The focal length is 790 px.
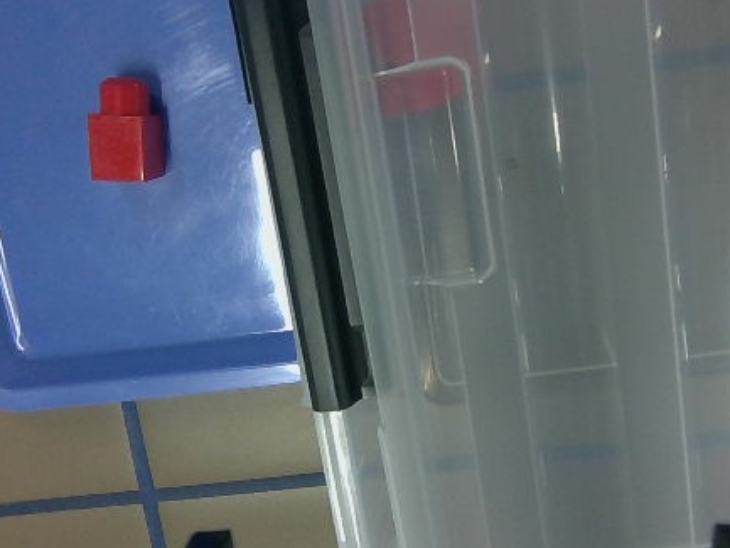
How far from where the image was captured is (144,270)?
1.662ft

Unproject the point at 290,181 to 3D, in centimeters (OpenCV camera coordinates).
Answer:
(-2.7, -3.4, 28.8)

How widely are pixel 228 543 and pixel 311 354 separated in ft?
0.538

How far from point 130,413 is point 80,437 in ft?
0.134

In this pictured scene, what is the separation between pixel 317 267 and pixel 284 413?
25.0 cm

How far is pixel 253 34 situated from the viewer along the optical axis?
0.278m

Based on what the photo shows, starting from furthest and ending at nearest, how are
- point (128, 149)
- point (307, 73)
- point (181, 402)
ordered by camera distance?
point (181, 402) → point (128, 149) → point (307, 73)

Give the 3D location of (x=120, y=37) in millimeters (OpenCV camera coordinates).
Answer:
(-143, -138, 469)

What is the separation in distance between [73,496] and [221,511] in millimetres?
103

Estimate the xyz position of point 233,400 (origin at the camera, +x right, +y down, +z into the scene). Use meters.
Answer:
(-0.086, 0.083, 0.525)

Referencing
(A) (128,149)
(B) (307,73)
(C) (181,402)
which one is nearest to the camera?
(B) (307,73)

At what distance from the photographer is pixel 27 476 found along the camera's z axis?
1.824ft

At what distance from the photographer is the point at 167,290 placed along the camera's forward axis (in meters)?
0.508

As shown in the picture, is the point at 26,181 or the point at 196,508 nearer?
the point at 26,181

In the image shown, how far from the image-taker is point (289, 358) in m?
0.489

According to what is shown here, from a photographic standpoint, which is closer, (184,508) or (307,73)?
(307,73)

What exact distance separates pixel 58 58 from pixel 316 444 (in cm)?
28.8

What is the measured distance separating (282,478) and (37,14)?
1.068 ft

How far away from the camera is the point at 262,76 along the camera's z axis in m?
0.281

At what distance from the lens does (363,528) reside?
1.046ft

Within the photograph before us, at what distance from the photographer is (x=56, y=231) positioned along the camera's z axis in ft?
1.656

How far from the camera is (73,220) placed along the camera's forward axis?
502 millimetres

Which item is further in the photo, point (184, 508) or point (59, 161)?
point (184, 508)
